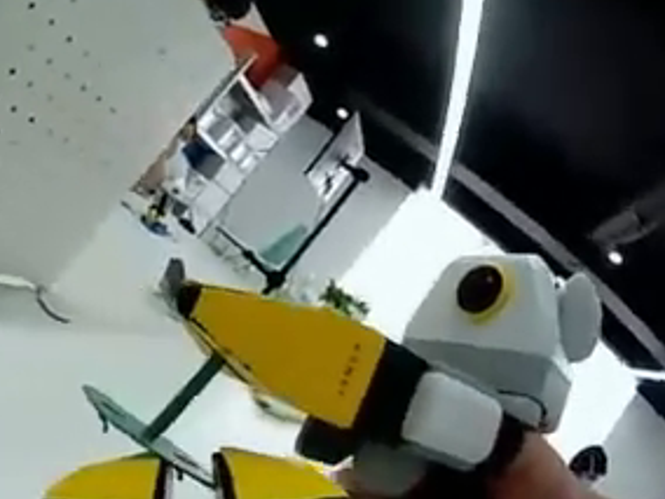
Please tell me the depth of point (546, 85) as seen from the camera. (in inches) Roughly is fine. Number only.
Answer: 125
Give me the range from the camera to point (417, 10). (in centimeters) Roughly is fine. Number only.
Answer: 337
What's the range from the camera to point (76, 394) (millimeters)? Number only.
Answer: 406
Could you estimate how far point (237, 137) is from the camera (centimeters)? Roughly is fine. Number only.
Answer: 453
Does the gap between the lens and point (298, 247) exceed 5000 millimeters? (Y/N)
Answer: N
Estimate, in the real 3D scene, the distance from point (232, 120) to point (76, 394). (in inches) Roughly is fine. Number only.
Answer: 165
